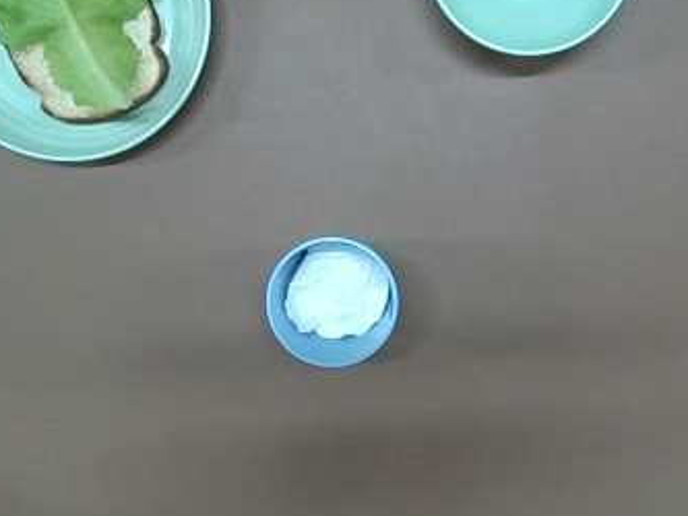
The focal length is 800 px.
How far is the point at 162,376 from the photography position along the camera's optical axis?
1.961 feet

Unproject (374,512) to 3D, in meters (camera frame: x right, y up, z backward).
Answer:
(0.024, -0.190, -0.596)

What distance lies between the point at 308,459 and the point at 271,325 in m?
0.117

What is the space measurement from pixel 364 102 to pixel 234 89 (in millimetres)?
92

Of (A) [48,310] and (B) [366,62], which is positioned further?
(A) [48,310]

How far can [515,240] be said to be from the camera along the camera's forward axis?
1.858 ft

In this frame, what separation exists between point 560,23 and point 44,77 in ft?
1.150

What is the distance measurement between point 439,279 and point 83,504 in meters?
0.314

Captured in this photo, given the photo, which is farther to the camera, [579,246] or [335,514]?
[335,514]

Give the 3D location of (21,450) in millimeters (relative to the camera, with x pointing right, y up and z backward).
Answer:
(-237, -143, -612)

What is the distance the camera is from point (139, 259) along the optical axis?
0.589 meters

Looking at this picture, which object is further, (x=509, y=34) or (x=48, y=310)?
(x=48, y=310)

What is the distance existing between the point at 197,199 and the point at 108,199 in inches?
2.50

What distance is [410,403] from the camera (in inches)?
23.06

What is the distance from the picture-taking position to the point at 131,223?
1.925 ft

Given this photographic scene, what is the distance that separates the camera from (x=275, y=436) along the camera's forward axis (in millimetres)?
596

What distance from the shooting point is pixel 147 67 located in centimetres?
55.7

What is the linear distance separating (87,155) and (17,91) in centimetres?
6.8

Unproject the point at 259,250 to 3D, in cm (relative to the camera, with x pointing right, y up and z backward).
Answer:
(-5.9, 0.5, -58.2)

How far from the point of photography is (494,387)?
579 mm

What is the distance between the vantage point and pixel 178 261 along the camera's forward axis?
0.588 metres
